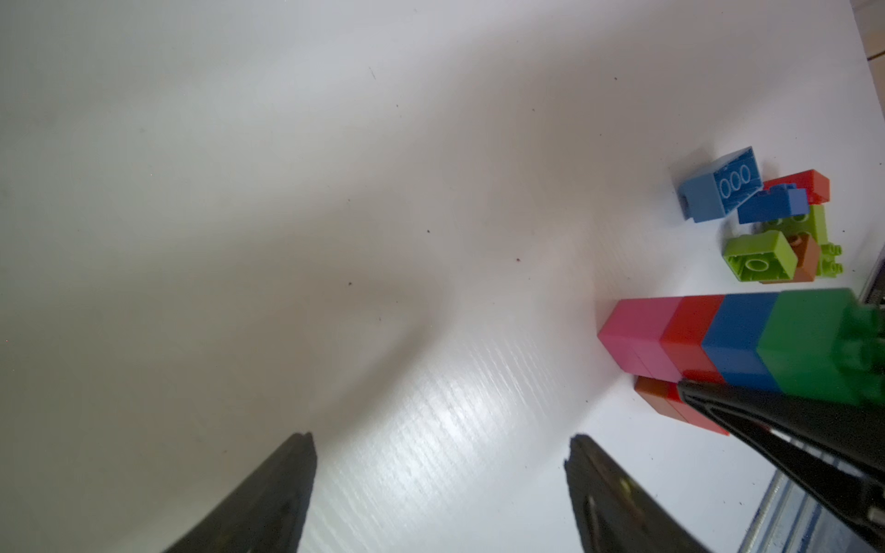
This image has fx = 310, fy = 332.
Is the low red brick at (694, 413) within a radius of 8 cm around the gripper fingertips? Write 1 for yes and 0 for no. 0
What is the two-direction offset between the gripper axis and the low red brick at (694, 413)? 13.7 cm to the right and 4.9 cm down
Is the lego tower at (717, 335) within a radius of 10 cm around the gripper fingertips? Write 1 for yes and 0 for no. 0
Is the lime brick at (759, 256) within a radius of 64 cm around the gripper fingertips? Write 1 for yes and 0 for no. 1
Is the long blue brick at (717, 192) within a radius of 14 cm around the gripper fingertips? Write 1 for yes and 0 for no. 0
